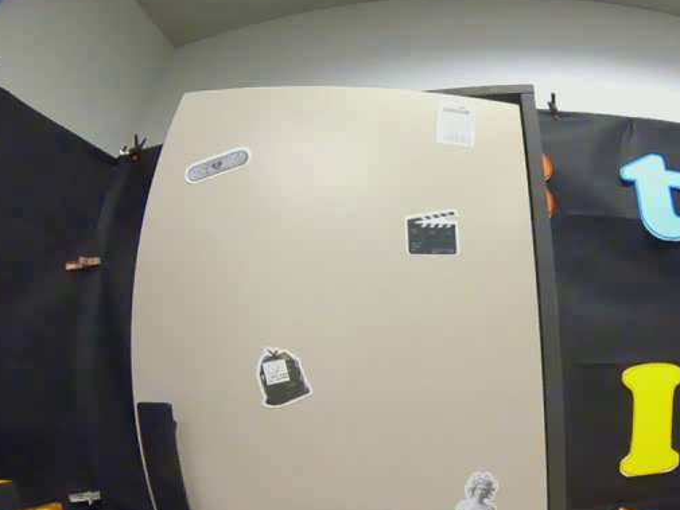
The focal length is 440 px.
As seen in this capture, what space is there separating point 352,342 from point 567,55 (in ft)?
4.722

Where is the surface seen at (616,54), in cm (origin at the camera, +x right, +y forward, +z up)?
(88.7, 119.0, 89.4)

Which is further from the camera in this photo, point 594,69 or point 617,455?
point 594,69

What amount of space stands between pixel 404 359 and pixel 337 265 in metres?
0.108

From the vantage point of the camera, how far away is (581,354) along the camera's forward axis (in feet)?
2.816

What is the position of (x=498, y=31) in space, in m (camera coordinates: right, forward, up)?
(0.479, 1.328, 0.960)

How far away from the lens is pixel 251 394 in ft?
1.063

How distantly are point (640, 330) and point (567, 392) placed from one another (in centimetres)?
25.9

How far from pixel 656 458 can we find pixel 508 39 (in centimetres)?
158.5

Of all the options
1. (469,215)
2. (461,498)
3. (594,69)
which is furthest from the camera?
(594,69)

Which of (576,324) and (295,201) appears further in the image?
(576,324)

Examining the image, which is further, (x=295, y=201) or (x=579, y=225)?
(x=579, y=225)

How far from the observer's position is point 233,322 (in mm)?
344

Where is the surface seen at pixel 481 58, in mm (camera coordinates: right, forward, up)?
(406, 1286, 777)

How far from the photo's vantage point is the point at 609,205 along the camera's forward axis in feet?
3.131

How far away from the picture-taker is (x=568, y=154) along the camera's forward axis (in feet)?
3.365

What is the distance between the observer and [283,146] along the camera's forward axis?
0.400m

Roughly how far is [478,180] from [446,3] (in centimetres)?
151.0

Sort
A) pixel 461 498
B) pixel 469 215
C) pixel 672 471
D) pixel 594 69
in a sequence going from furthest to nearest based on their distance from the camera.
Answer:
pixel 594 69 → pixel 672 471 → pixel 469 215 → pixel 461 498

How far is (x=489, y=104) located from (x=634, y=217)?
0.767 metres

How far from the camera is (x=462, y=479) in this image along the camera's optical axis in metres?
0.316

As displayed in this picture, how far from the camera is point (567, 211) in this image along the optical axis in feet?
3.166

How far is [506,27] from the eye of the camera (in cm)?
133.0
